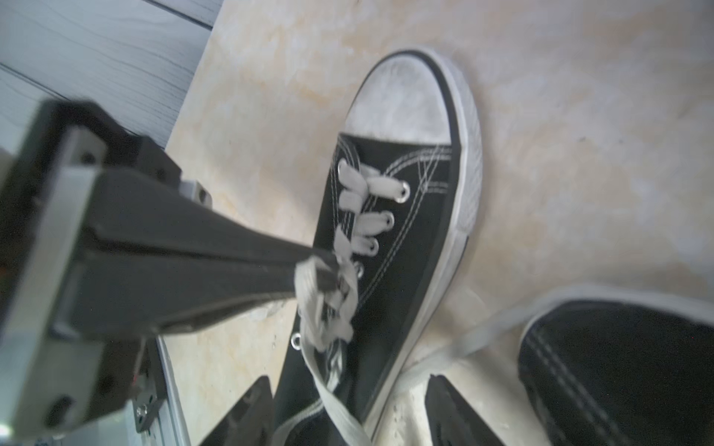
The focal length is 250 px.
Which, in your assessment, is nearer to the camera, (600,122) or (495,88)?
(600,122)

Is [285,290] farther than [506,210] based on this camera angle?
No

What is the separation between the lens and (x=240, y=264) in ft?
0.26

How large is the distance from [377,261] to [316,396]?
76 mm

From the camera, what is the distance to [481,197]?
132 mm

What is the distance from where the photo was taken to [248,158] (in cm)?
27.9

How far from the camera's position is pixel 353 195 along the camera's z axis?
0.428ft

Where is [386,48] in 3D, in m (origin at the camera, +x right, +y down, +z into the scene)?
(0.025, -0.129, 0.185)

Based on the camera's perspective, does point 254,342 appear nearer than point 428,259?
No

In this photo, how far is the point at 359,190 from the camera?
0.430 ft

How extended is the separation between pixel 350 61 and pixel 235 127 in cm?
17.6

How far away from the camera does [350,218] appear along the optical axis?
132mm

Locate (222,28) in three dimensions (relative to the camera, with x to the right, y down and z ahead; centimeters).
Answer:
(-19.7, -29.2, 37.7)

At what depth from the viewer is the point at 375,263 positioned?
0.13 metres

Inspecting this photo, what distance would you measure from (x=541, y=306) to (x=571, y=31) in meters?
0.12

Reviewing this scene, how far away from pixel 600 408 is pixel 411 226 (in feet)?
0.27

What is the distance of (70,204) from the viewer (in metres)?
0.07

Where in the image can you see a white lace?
(312,328)
